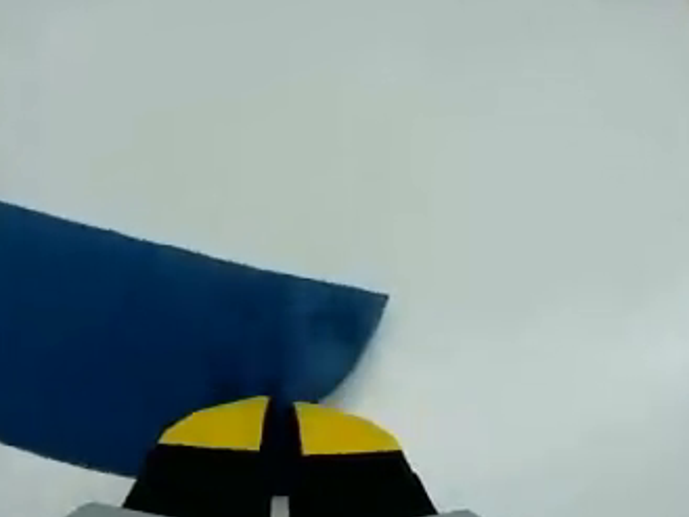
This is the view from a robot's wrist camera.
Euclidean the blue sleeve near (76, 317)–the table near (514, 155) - 233 mm.
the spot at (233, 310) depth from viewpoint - 166 mm.
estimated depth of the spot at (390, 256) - 189 mm.
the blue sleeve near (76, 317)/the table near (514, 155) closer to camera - The blue sleeve.
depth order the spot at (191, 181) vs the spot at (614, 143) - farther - The spot at (614, 143).
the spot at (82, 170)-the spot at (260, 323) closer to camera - The spot at (260, 323).
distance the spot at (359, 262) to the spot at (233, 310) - 56 mm.
